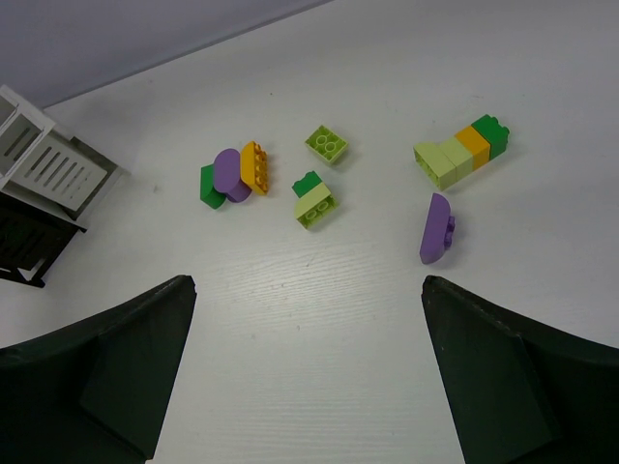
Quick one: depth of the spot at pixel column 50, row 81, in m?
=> roughly 0.727 m
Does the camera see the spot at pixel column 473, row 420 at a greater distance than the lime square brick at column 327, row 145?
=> no
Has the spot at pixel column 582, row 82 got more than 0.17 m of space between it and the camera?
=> yes
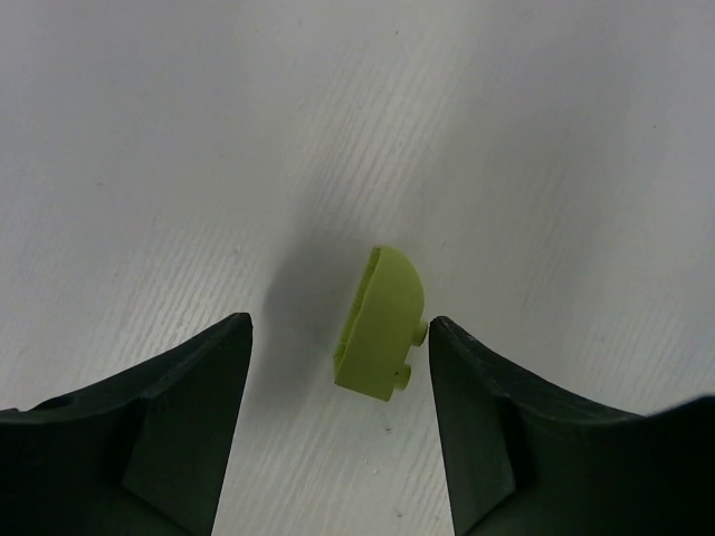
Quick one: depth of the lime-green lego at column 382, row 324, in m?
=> roughly 0.137 m
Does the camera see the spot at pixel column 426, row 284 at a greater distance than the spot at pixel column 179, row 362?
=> yes
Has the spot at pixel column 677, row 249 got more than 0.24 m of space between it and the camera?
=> no
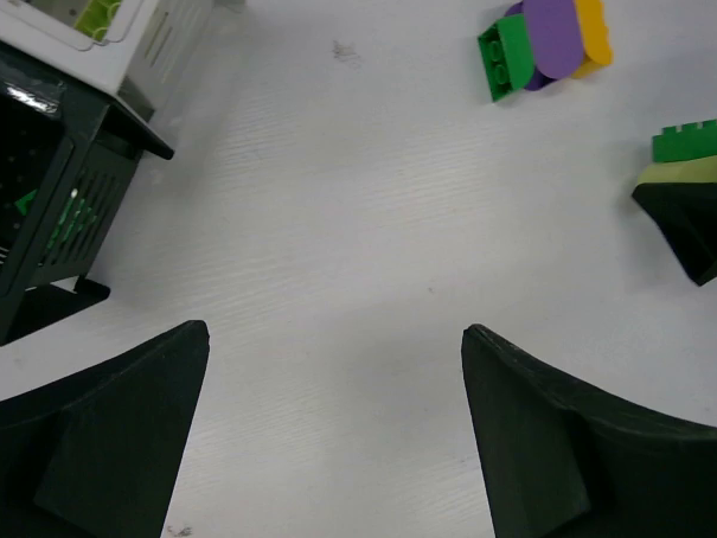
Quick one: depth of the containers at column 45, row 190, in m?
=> roughly 0.174 m
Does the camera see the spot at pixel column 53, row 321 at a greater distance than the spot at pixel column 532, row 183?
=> no
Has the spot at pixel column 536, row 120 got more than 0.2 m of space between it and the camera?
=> yes
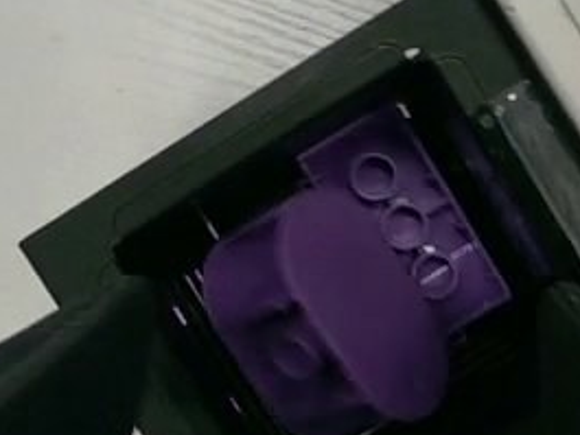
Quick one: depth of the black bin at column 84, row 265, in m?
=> roughly 0.177 m
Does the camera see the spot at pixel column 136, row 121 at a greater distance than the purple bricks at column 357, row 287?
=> yes
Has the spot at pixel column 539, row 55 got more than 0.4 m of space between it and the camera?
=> no
